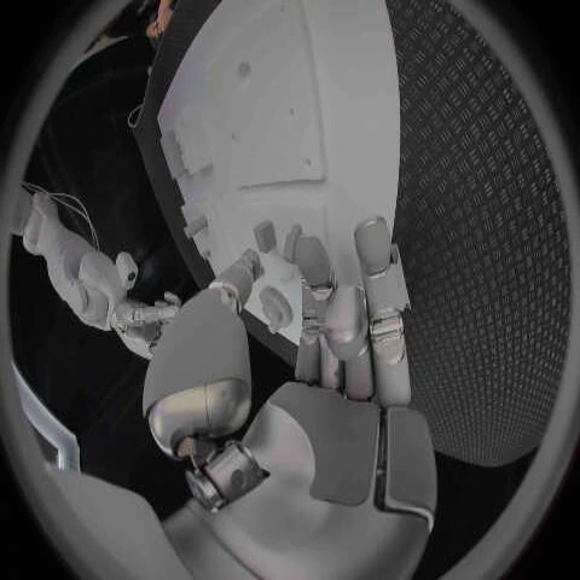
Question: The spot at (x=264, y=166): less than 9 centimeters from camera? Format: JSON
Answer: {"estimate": false}

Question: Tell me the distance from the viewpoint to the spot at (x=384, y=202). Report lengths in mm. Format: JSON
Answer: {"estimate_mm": 101}

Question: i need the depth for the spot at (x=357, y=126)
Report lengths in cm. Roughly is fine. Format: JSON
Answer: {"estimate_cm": 8}

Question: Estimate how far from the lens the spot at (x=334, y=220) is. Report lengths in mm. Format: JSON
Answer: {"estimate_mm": 134}

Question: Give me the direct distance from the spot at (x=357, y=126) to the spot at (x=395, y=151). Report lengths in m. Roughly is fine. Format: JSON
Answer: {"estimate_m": 0.03}

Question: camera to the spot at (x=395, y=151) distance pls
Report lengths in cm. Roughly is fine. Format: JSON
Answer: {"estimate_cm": 8}

